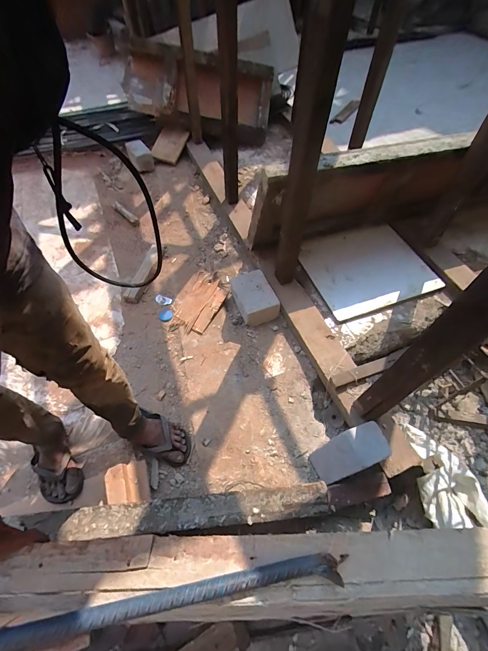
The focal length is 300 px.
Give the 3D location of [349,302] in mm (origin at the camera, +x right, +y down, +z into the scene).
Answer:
(449, -97, 1276)

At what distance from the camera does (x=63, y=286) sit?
20.73 inches

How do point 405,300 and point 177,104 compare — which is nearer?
point 405,300

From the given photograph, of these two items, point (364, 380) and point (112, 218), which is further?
point (112, 218)

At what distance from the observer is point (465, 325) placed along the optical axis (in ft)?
1.709

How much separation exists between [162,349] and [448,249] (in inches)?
55.87

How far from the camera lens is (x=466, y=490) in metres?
0.866

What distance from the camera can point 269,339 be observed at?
1181 millimetres

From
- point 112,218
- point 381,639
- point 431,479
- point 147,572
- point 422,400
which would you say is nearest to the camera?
point 147,572

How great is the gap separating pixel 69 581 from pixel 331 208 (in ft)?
4.204

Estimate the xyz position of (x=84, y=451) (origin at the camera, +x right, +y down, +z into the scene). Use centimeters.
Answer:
(-51.1, 40.5, 96.2)

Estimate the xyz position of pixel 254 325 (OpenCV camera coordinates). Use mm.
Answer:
(41, -1, 1210)

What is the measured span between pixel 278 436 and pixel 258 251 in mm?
750

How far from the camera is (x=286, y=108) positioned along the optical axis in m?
1.863

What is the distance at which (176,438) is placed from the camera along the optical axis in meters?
0.953

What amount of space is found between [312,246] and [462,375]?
862mm

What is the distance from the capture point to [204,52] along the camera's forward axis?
1.349 metres

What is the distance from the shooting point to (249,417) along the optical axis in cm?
101.0

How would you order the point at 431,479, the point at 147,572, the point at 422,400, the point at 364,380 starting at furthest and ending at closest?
the point at 422,400 → the point at 364,380 → the point at 431,479 → the point at 147,572

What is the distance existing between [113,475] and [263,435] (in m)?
0.456

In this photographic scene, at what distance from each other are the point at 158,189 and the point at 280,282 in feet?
2.948

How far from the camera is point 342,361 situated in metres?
1.055
